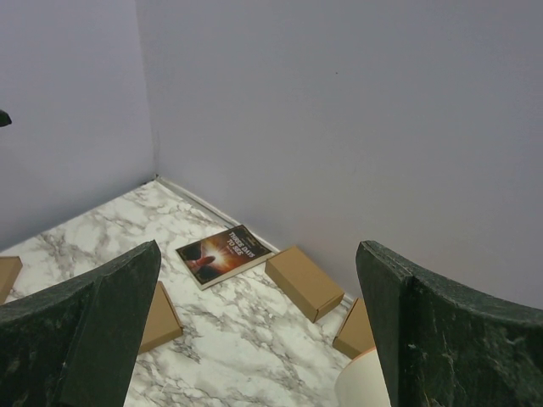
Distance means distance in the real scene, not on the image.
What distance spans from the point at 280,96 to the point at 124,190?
0.633 m

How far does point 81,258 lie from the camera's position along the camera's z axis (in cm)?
81.3

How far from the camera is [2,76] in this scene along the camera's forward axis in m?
0.680

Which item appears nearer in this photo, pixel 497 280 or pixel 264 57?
pixel 497 280

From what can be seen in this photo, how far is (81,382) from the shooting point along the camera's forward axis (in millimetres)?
86

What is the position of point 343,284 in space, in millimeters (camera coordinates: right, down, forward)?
(178, 201, 847)

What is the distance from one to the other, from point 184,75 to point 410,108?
22.70 inches

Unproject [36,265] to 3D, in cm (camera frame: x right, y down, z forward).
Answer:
(-55.9, 14.3, 77.8)

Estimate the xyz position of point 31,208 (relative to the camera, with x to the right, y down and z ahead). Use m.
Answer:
(-0.620, 0.008, 0.848)

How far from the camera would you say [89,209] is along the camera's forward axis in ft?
3.246

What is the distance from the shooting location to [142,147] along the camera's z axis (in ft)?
3.462

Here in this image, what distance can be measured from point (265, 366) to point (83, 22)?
85.9 centimetres

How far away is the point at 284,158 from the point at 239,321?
386 millimetres

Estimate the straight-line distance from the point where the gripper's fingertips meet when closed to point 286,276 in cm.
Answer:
66.4

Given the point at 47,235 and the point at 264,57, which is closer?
the point at 264,57

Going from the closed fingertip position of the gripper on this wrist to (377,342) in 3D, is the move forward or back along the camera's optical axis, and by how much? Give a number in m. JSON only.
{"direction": "back", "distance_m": 0.024}

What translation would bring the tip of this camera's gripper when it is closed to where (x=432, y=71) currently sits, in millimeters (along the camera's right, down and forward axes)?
(262, -232, 381)

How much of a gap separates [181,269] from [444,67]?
2.281 ft

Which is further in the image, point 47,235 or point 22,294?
point 47,235

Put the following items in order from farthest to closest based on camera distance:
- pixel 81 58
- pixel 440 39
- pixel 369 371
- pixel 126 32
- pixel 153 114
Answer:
pixel 153 114, pixel 126 32, pixel 81 58, pixel 440 39, pixel 369 371

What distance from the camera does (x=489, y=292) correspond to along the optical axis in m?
0.628

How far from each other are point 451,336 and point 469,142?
560mm

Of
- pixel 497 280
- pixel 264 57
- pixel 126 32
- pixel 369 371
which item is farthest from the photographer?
pixel 126 32

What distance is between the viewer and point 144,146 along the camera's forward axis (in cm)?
106.2

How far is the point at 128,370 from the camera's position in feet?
0.378

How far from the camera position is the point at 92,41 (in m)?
0.790

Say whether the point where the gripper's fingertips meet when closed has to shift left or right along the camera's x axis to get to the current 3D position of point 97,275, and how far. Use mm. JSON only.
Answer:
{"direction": "left", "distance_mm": 46}
